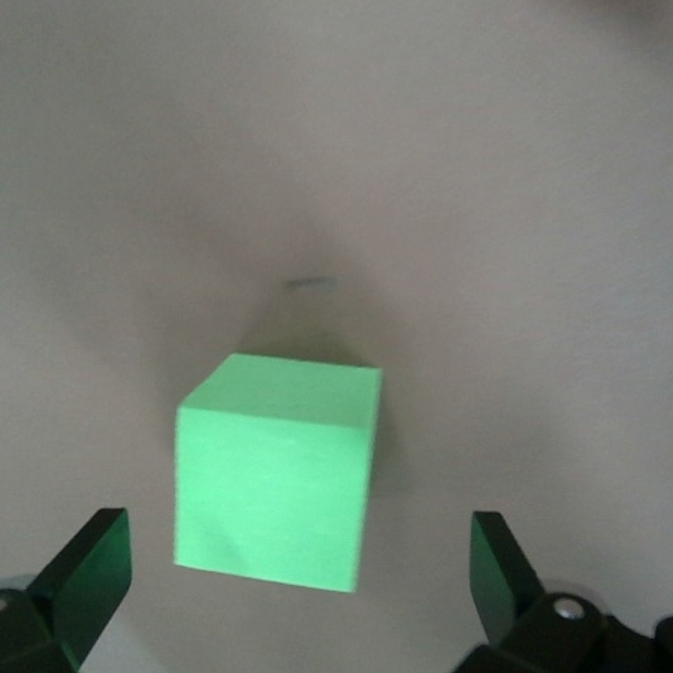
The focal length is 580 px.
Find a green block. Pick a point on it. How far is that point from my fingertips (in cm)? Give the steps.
Where the fingertips would meet: at (300, 544), depth ≈ 16.4 cm
Green block: at (280, 468), depth ≈ 17.8 cm
Ahead = object depth - fingertip depth = 17.8 - 16.4 = 1.4 cm
Right of the fingertips ≈ -0.7 cm
Down from the fingertips ≈ -1.8 cm
Distance = √(ahead² + right² + down²) = √(1.4² + (-0.7)² + (-1.8)²) = 2.4 cm
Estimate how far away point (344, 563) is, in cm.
18.2
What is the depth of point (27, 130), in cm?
22.8
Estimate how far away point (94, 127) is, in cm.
22.4
